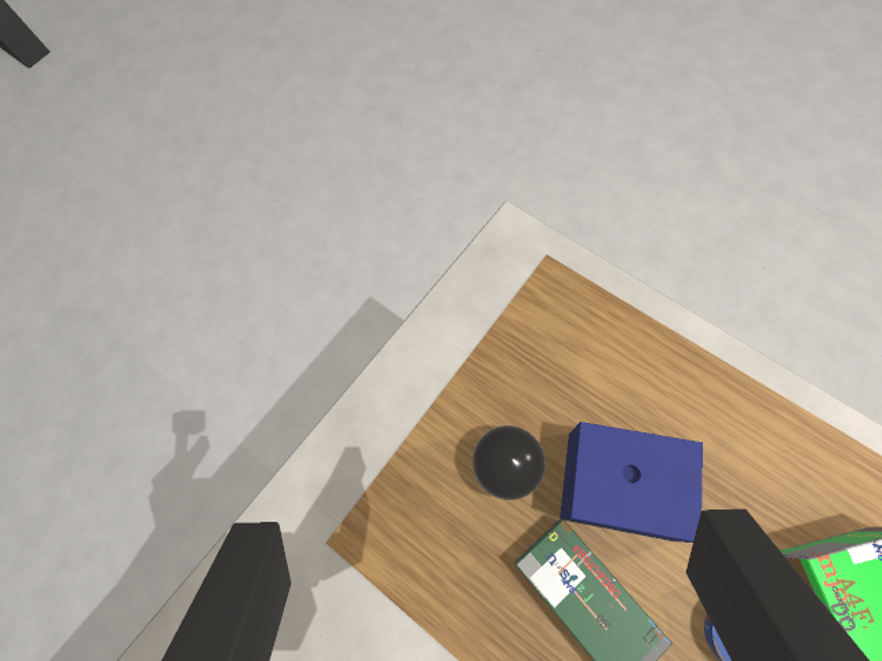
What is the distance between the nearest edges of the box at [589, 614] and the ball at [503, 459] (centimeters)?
2.8cm.
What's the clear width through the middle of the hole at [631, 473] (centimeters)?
1.2cm.
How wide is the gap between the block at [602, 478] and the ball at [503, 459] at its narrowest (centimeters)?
1.9cm.
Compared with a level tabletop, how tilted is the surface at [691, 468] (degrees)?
0°.
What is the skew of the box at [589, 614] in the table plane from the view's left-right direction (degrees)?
50°.
